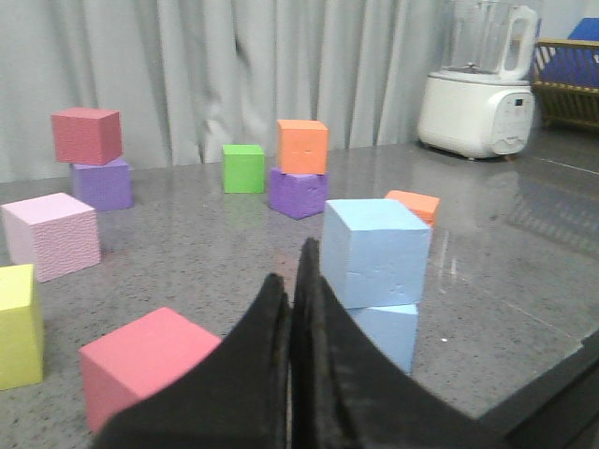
How far from the camera would you say the point at column 192, row 334 is? Roughly is fine. About 28 centimetres
Tell me the distance from the camera to the point at column 91, row 24. Roughly is fine. About 65 centimetres
Taking depth into account, what's the distance between the point at column 130, row 128 and the point at column 192, row 334? Roughly is fine. About 54 centimetres
Less than 80 centimetres from the camera: is that where the point at column 59, row 369 is? Yes or no? Yes
I want to know how far the point at column 130, row 128 is from the camera. Roughly is fine. About 74 centimetres
Camera-to-point at column 536, row 389 range? Roughly is fine. About 36 centimetres
